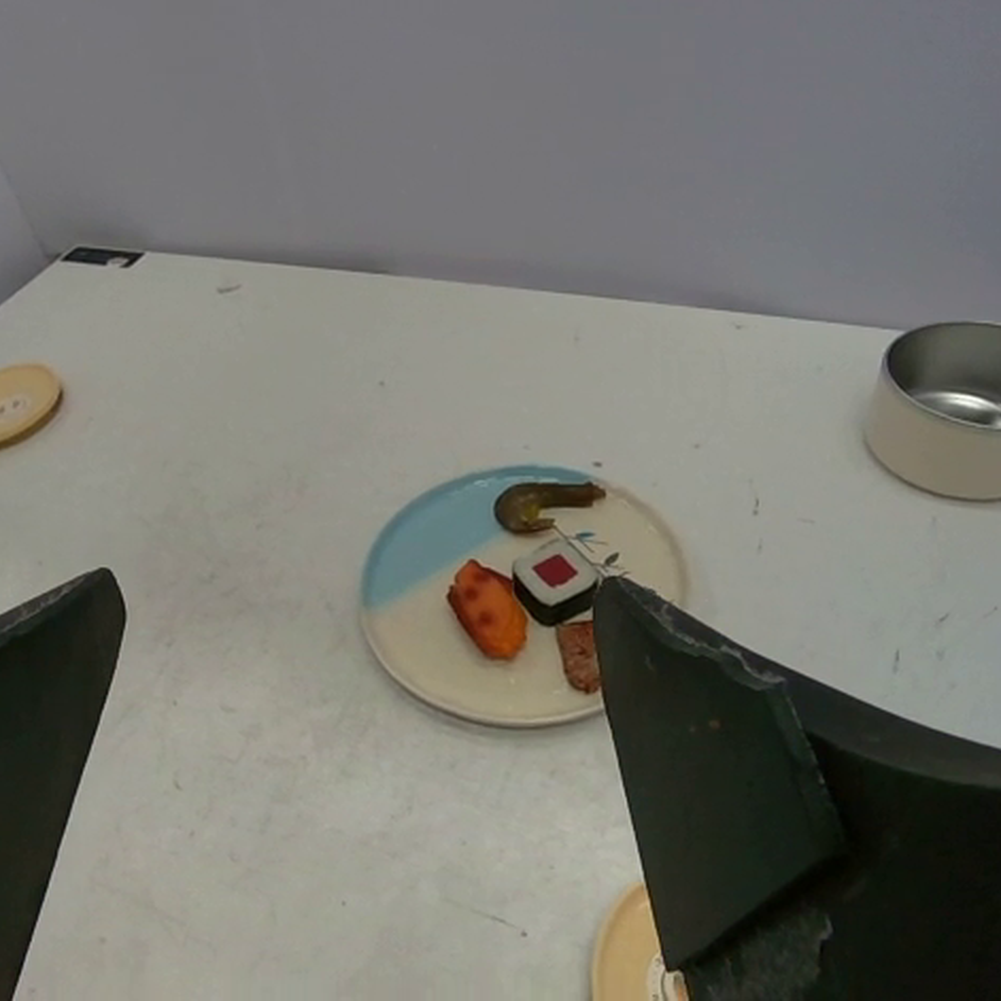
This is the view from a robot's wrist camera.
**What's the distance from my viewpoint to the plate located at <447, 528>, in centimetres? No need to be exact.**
58 cm

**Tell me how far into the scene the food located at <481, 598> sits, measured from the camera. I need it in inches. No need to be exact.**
20 in

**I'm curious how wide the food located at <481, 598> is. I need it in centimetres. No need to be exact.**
4 cm

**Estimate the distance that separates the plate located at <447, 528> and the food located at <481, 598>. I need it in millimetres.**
87 mm

